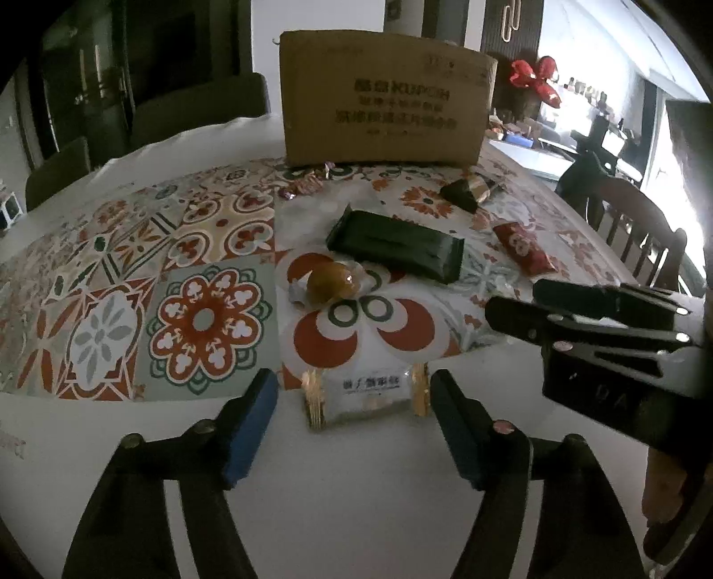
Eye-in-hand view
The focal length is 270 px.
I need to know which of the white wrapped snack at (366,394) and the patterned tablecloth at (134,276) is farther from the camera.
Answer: the patterned tablecloth
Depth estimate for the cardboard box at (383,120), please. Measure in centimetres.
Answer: 23.1 cm
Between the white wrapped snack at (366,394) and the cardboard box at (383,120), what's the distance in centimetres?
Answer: 25.3 cm
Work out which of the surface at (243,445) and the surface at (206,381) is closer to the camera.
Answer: the surface at (243,445)
